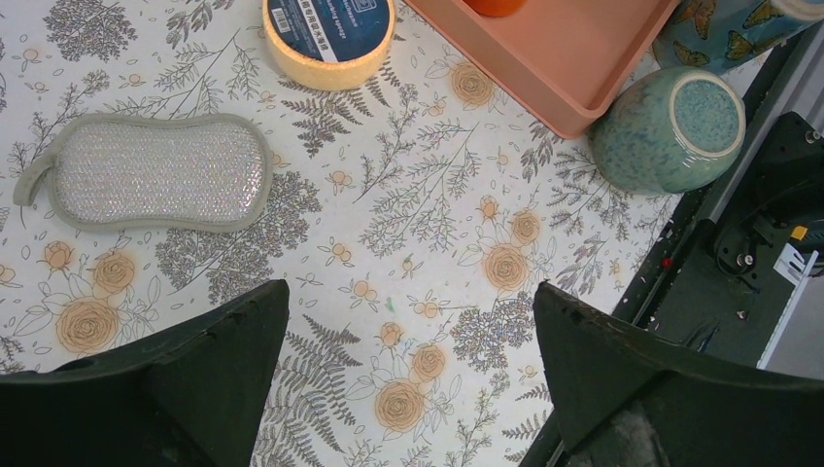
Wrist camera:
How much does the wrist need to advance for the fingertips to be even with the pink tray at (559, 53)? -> 304 mm
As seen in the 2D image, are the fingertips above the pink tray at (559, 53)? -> No
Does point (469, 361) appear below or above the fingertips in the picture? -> Below
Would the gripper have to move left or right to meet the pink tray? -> Right
